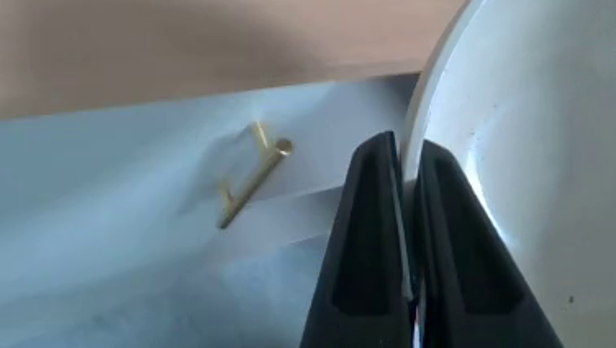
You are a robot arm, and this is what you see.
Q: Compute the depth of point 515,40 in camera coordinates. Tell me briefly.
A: It's roughly 0.137 m from the lens.
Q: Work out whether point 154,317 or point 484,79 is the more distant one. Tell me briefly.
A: Point 154,317 lies farther out.
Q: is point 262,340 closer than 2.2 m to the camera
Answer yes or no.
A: yes
